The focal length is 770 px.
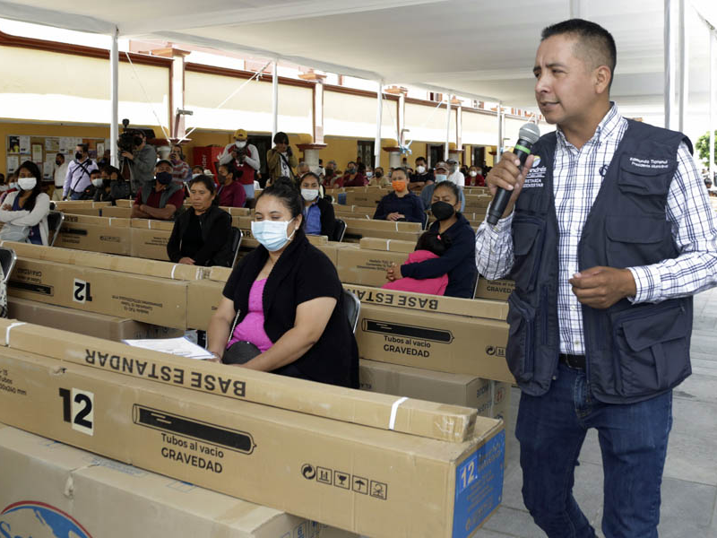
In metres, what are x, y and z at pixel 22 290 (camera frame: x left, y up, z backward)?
(2.20, -0.14, -5.03)

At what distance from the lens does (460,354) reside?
360 cm

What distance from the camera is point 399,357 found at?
3.77 metres

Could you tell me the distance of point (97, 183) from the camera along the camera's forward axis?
1151 centimetres

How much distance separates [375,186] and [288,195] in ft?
44.9

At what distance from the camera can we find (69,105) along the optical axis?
17.4m

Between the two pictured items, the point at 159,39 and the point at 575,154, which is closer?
the point at 575,154

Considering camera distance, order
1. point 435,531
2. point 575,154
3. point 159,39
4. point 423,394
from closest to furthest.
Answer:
point 435,531
point 575,154
point 423,394
point 159,39

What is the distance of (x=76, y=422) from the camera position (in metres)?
2.30

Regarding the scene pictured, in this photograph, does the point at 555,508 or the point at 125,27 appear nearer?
the point at 555,508

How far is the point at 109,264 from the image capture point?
4.63 metres

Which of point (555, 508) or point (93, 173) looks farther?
point (93, 173)

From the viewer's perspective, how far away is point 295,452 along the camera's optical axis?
74.8 inches

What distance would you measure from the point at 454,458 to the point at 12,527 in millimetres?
1428

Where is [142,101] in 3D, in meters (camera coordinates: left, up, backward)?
(5.36, 4.16, -19.14)

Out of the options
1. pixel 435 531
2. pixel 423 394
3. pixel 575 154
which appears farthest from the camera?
pixel 423 394

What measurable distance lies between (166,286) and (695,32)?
532 inches

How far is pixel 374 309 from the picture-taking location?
12.5 feet

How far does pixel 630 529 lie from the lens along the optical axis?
6.58 ft

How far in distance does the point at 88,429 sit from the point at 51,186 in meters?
16.2

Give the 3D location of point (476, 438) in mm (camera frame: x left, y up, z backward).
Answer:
(-281, -404, -1855)

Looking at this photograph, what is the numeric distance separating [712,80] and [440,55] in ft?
18.8

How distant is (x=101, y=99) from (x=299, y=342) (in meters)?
16.8
